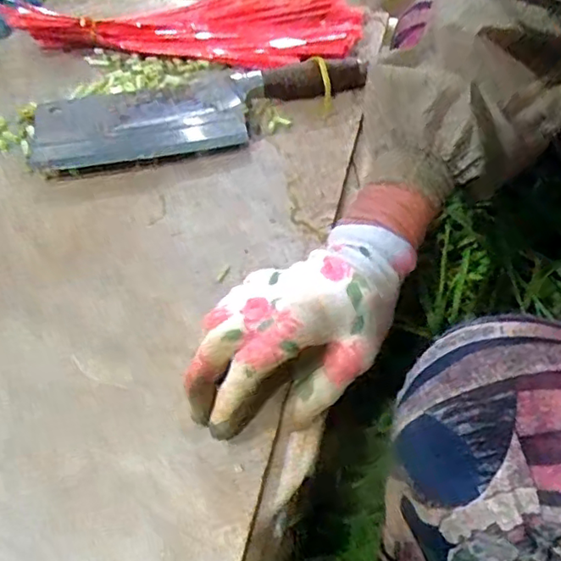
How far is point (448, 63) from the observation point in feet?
1.180

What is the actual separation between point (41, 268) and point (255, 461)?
0.213 metres

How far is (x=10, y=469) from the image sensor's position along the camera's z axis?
0.341m

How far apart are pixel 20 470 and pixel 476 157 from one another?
1.096ft

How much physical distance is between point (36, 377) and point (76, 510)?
94mm

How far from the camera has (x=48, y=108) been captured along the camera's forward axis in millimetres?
513

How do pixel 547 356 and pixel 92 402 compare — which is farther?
pixel 92 402

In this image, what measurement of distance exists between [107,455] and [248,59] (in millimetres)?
389

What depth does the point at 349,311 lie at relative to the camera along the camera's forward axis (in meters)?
0.339

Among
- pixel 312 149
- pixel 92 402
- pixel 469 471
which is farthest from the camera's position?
pixel 312 149

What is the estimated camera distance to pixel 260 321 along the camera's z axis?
336 millimetres

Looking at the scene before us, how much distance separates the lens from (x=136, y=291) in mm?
416

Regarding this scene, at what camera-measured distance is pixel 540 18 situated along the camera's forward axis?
0.349 meters

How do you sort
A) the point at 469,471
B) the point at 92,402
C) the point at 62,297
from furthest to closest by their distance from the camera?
1. the point at 62,297
2. the point at 92,402
3. the point at 469,471

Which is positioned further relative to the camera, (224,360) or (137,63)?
(137,63)

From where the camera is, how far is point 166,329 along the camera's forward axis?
401 millimetres

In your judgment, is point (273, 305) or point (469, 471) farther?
point (273, 305)

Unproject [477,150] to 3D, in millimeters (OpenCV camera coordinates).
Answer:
(124, -82, 371)

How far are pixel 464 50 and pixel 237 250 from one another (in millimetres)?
204

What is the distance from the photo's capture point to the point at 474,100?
35.9cm

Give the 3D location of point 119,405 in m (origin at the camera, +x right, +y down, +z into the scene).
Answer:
(-0.100, 0.077, 0.365)

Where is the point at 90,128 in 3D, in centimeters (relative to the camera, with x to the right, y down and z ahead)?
(-16.2, -13.0, 50.2)

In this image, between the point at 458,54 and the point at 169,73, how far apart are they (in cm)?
31.4
